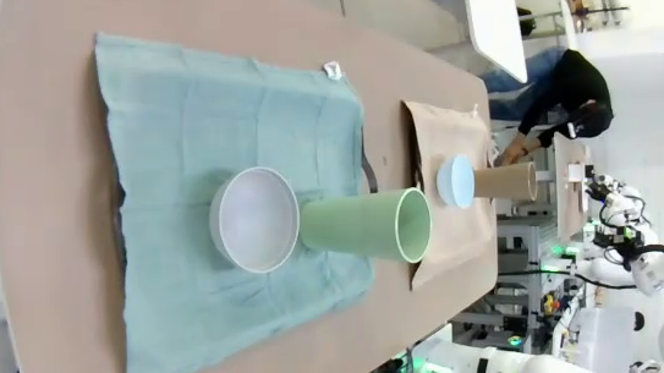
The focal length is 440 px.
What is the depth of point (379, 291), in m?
0.915
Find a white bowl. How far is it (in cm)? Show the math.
Location: (254, 213)
Opposite edges: (254, 168), (254, 272)
Span in the image = 272 − 168 = 104 px
Real span ≈ 12.4 cm
Depth = focal length × real span / span in the image = 440 × 12.4 / 104 = 52.5 cm
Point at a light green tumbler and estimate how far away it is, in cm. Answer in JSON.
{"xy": [385, 225], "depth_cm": 55.0}
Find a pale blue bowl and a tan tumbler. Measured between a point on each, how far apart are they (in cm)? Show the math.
Pale blue bowl: pixel (456, 174), depth ≈ 97.3 cm
Tan tumbler: pixel (512, 182), depth ≈ 103.4 cm
Offset across the image ≈ 16.0 cm
Depth offset = 103.4 − 97.3 = 6.1 cm
Distance = √(offset across the image² + depth offset²) = √(16.0² + 6.1²) = 17.1 cm
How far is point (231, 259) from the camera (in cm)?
49.7
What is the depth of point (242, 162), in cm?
54.7
